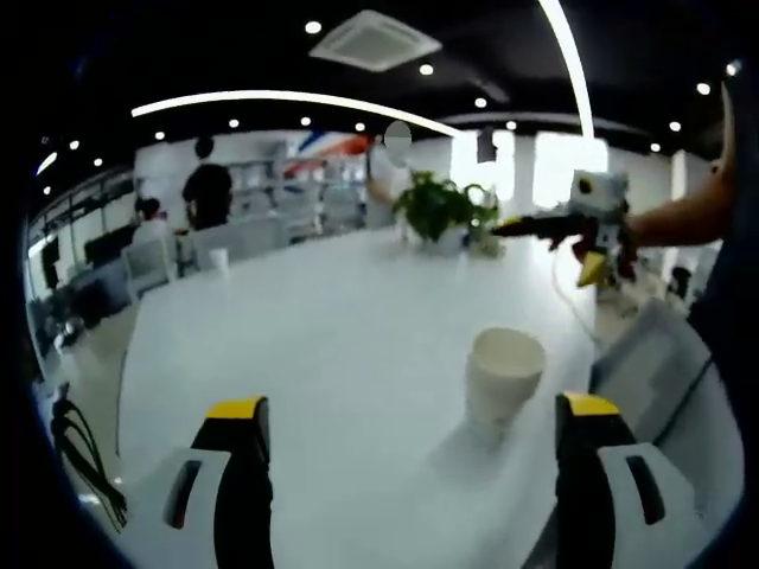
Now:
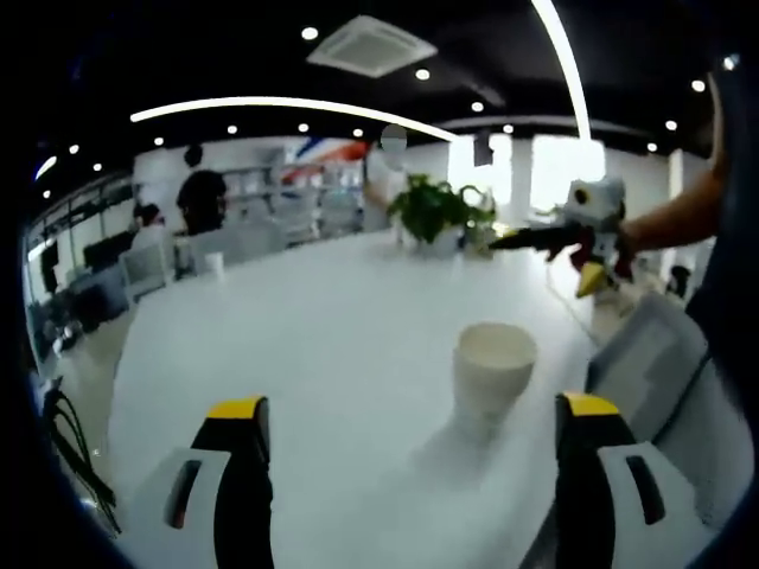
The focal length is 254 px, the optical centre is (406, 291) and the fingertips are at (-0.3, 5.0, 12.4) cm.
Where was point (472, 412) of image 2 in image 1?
[484, 417]
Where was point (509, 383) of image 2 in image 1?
[519, 390]
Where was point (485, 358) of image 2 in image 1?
[498, 367]
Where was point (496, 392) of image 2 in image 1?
[506, 399]
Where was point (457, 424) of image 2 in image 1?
[468, 429]
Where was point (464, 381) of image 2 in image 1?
[476, 386]
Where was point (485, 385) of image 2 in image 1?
[497, 392]
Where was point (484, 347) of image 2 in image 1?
[497, 357]
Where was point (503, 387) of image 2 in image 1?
[513, 393]
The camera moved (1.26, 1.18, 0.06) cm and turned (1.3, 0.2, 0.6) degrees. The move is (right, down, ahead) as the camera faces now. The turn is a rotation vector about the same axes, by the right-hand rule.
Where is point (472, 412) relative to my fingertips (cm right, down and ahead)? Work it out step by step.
Same point in image 1: (484, 417)
Lens distortion: too large to triangulate
Estimated depth ≈ 21.3 cm
Right of the camera ≈ 6.3 cm
Down from the camera ≈ 11.3 cm
Offset = (right, down, depth) − fingertips = (6.3, 11.3, 21.3) − (-0.3, 5.0, 12.4) = (6.6, 6.3, 8.9) cm
Would closing now pinch that exact spot? no
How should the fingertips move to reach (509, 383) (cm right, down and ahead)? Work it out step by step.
Same point in image 1: (519, 390)
Lens distortion: too large to triangulate
Estimated depth ≈ 18.1 cm
Right of the camera ≈ 8.2 cm
Down from the camera ≈ 7.3 cm
Offset = (right, down, depth) − fingertips = (8.2, 7.3, 18.1) − (-0.3, 5.0, 12.4) = (8.5, 2.3, 5.7) cm
Would closing now pinch that exact spot? no
